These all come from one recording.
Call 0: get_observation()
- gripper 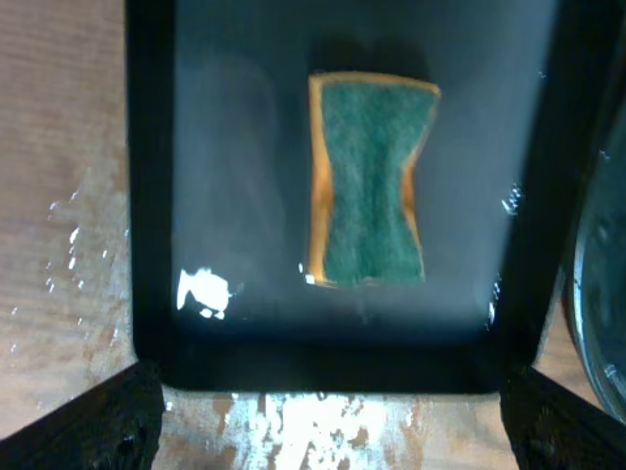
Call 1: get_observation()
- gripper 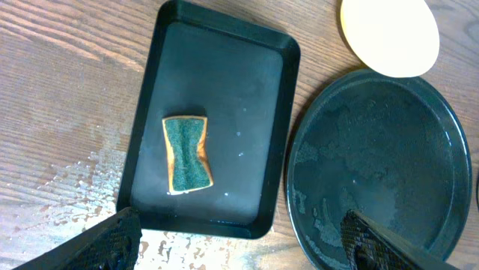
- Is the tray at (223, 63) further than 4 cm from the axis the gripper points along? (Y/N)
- N
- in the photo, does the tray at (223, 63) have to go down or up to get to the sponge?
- Down
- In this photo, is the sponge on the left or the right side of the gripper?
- Left
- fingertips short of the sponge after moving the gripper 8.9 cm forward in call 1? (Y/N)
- Y
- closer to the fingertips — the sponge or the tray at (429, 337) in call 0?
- The sponge
